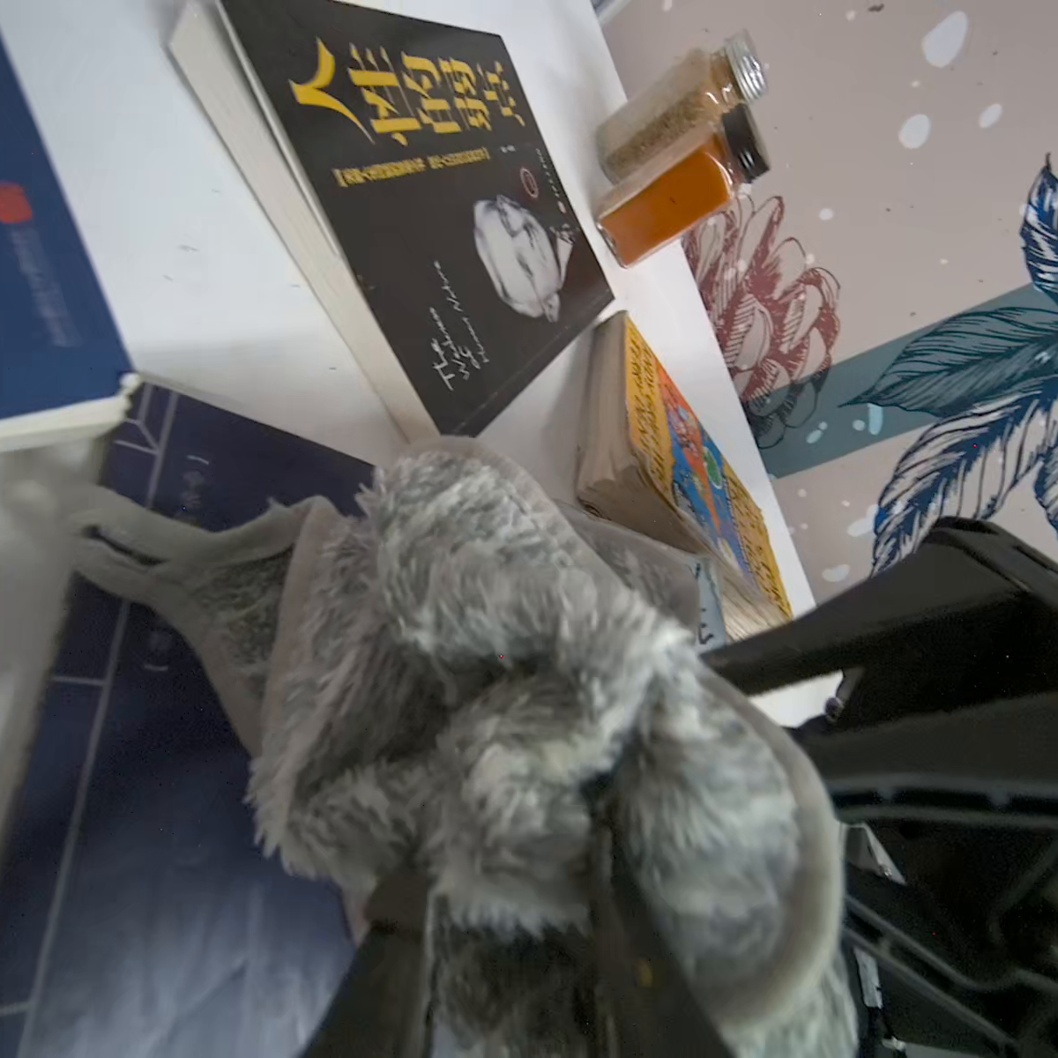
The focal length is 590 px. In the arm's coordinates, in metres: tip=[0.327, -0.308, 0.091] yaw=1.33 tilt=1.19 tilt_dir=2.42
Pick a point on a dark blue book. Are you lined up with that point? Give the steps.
Dark blue book: at (155, 942)
Where the gripper would land if it went straight down: (511, 854)
Error right in the image: about -0.025 m
Error up in the image: about -0.013 m
Image right, in the arm's axes = (cos(yaw), sin(yaw)) = (cos(1.33), sin(1.33)) = (0.238, 0.971)
Image up, in the arm's axes = (-sin(yaw), cos(yaw)) = (-0.971, 0.238)
Move = error right * image right + error up * image up = -0.025 * (0.238, 0.971) + (-0.013) * (-0.971, 0.238) = (0.007, -0.027) m
New position = tip + move = (0.327, -0.308) + (0.007, -0.027) = (0.334, -0.335) m
Distance to move = sqrt(0.007^2 + (-0.027)^2) = 0.028 m
Lined up (within 0.02 m)? 0.028 >= 0.02, so no
